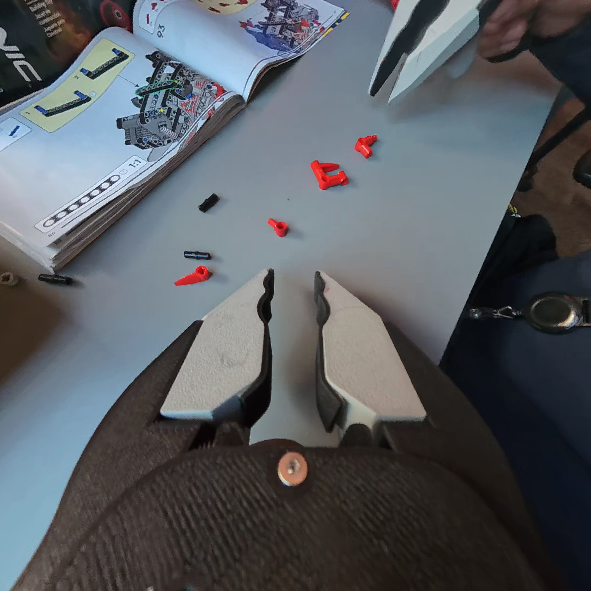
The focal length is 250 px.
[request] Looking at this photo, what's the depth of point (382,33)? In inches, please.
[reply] Approximately 10.7 inches.
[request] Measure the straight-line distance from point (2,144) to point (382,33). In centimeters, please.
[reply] Approximately 36.6 centimeters.
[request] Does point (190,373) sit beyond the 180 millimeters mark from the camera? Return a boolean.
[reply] False
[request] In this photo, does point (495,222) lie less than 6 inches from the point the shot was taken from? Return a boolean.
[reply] False
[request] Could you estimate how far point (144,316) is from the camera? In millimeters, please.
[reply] Approximately 153 millimeters.
